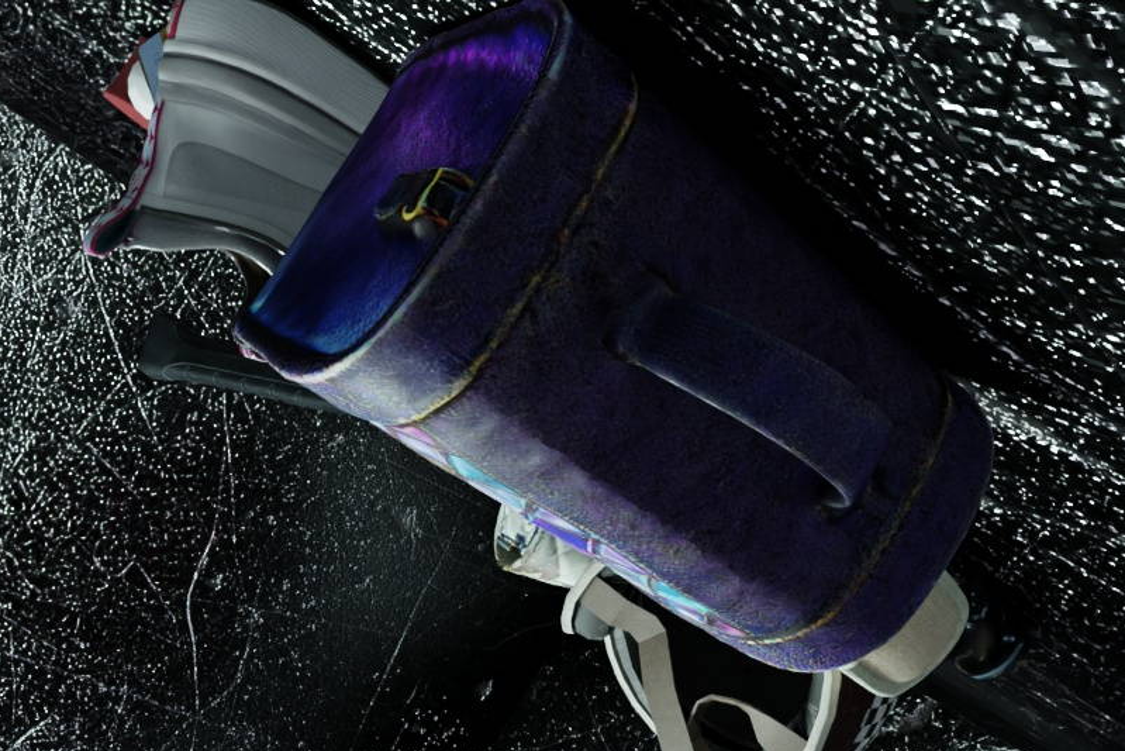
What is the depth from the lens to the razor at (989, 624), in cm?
87.8
